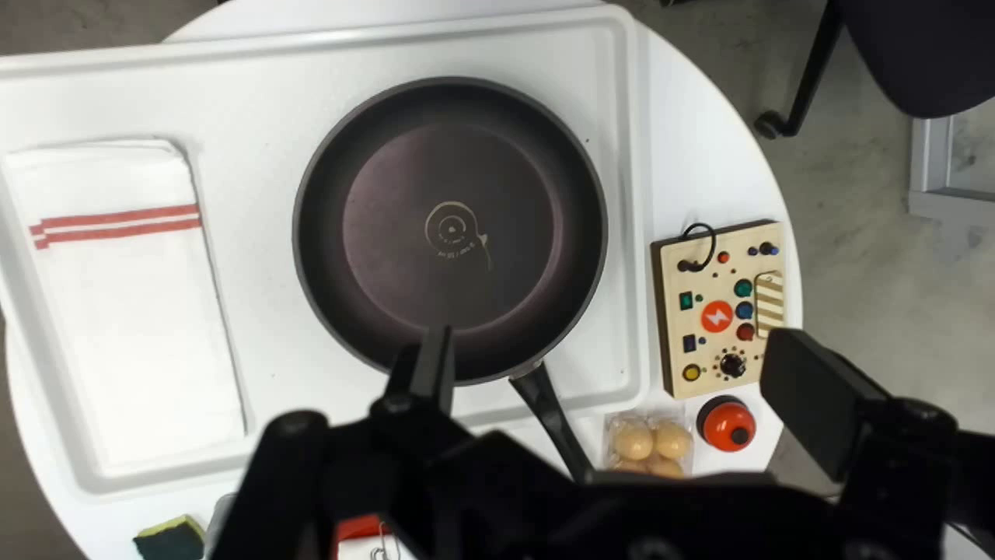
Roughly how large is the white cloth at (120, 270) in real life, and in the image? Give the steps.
True size ≈ 33.8 cm
Opposite edges: (91, 142), (164, 456)
Size in the image = sqrt((164 - 91)^2 + (456 - 142)^2) = 322 px
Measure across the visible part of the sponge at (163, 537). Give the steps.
True size ≈ 7.6 cm
Opposite edges: (135, 537), (204, 537)
Size in the image = 204 - 135 = 69 px
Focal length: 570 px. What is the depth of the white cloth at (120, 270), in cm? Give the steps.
Distance = focal length * true size / size in the image = 570 * 33.8 / 322 = 59.8 cm
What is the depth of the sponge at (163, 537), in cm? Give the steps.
Distance = focal length * true size / size in the image = 570 * 7.6 / 69 = 62.8 cm
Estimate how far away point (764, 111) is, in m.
1.272
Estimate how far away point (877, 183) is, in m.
1.324
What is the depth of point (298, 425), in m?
0.106
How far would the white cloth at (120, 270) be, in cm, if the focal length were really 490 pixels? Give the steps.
Distance = focal length * true size / size in the image = 490 * 33.8 / 322 = 51.4 cm
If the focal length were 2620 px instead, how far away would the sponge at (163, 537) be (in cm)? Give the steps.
Distance = focal length * true size / size in the image = 2620 * 7.6 / 69 = 288.6 cm
